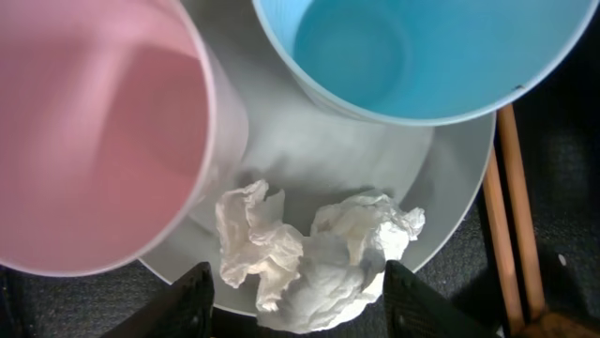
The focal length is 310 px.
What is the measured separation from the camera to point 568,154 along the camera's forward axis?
15.5 centimetres

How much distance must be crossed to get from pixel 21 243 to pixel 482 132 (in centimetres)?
16.9

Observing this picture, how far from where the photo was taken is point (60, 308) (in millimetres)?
167

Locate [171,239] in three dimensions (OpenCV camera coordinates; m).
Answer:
(-0.066, 0.036, 0.154)

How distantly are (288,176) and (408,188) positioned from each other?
2.39 inches

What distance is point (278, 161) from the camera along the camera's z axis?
0.158 m

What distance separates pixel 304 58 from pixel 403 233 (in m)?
0.095

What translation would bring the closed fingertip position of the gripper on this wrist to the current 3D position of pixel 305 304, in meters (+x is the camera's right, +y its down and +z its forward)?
(0.003, 0.018, 0.021)

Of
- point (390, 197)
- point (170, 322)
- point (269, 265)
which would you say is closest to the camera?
point (170, 322)

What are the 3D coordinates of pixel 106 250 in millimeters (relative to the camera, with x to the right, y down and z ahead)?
(-50, 21, 78)

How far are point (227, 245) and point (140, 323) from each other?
74 mm

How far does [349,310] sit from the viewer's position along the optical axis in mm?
123

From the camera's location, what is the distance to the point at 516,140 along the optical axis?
15.3 cm

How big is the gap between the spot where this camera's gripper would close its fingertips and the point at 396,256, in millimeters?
57

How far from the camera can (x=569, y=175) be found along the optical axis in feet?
0.510

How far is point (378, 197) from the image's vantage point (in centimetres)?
14.6

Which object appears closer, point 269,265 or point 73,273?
point 73,273

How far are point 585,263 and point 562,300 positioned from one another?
0.075ft

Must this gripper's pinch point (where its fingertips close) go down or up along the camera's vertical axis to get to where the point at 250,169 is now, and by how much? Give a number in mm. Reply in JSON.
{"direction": "up", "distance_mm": 34}

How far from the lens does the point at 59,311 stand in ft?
0.547

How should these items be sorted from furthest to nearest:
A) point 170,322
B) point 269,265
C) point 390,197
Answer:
point 390,197 → point 269,265 → point 170,322

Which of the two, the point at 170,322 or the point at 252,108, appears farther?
the point at 252,108

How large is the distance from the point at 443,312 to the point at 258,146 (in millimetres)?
115

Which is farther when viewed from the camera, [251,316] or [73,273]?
[251,316]

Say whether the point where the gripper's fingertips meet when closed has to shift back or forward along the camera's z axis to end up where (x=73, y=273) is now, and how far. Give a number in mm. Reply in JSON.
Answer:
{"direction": "back", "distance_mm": 25}

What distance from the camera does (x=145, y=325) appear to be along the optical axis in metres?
0.059

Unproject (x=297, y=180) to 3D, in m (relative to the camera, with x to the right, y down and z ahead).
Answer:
(-0.002, 0.006, 0.158)
